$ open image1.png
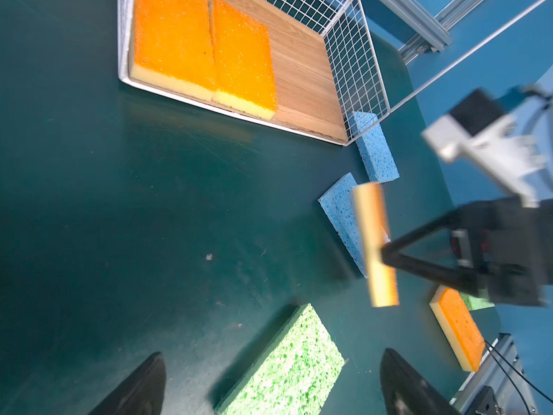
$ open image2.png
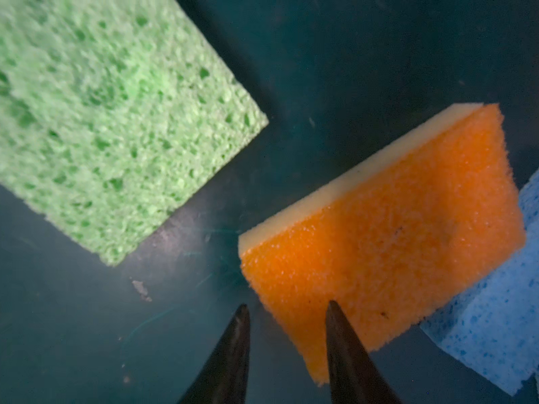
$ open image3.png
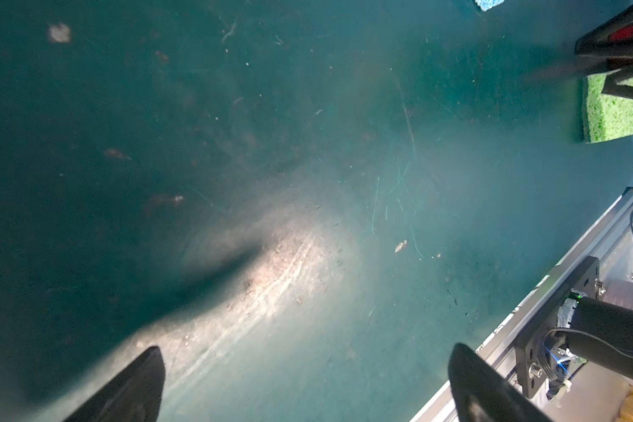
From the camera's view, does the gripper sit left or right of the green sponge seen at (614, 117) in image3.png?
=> Left
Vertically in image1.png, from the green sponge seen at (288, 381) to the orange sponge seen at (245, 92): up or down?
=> Up
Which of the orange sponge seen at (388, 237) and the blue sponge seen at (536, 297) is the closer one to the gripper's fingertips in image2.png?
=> The orange sponge
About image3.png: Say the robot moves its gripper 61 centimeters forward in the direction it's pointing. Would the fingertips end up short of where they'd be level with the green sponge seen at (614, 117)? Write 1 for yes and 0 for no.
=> 0
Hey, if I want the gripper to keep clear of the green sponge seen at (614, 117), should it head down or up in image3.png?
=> Down
